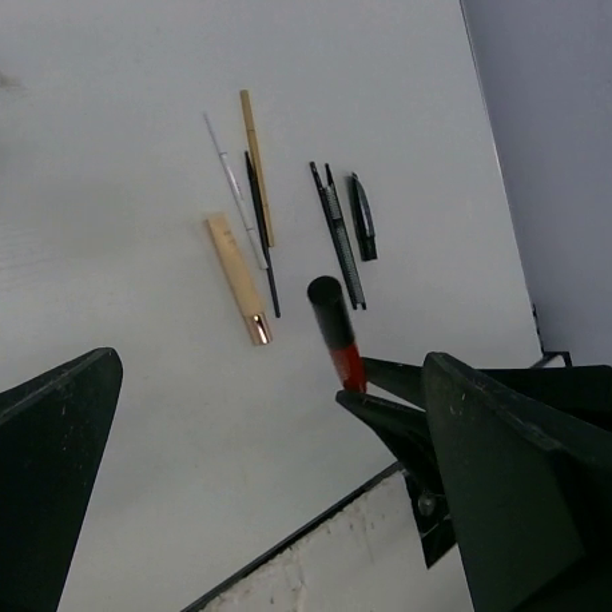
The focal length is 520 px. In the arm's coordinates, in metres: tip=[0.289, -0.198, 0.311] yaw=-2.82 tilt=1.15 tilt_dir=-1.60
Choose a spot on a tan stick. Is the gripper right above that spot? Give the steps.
Tan stick: at (234, 279)
Where the gripper would land: (41, 366)
Gap right in the image ≈ 0.153 m
Gap up in the image ≈ 0.080 m
Image right, in the arm's axes = (cos(yaw), sin(yaw)) = (cos(-2.82), sin(-2.82)) = (-0.949, -0.316)
Image up, in the arm's axes = (-sin(yaw), cos(yaw)) = (0.316, -0.949)
Move = gap right × image right + gap up × image up = 0.153 × (-0.949, -0.316) + 0.080 × (0.316, -0.949) = (-0.120, -0.124) m
Goal = tip + move = (0.289, -0.198) + (-0.120, -0.124) = (0.169, -0.322) m
Distance to move = √((-0.120)² + (-0.124)²) = 0.173 m
Lined up (within 0.02 m)? 0.173 ≥ 0.02, so no
